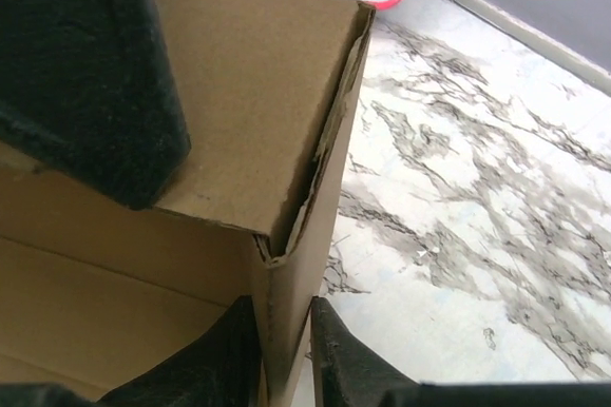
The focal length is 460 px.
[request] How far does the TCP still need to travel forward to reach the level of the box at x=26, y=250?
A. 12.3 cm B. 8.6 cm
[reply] B.
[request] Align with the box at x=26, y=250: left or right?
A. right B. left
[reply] B.
